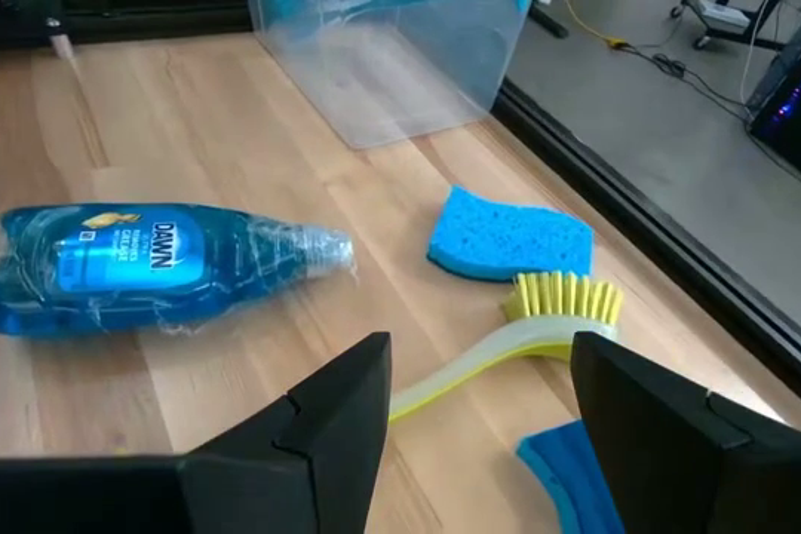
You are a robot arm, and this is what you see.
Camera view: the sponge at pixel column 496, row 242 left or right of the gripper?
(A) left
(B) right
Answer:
(B) right
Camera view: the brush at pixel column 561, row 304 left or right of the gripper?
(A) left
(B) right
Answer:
(B) right
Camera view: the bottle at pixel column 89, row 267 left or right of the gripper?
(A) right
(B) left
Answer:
(B) left
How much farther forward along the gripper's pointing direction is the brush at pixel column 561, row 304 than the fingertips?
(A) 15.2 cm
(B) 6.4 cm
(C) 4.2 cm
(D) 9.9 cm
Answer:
(A) 15.2 cm
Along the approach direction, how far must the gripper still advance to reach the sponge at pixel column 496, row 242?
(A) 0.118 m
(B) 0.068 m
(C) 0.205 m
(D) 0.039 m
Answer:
(C) 0.205 m
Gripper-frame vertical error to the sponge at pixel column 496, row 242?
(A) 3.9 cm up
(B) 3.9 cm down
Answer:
(B) 3.9 cm down
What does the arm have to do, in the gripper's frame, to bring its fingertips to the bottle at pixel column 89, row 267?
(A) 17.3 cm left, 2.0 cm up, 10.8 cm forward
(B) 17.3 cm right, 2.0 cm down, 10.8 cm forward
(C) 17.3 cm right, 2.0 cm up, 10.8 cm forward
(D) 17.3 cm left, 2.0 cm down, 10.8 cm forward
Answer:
(D) 17.3 cm left, 2.0 cm down, 10.8 cm forward
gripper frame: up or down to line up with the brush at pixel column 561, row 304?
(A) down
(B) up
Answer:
(A) down
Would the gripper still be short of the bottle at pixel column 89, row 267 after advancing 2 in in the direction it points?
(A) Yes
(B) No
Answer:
(A) Yes
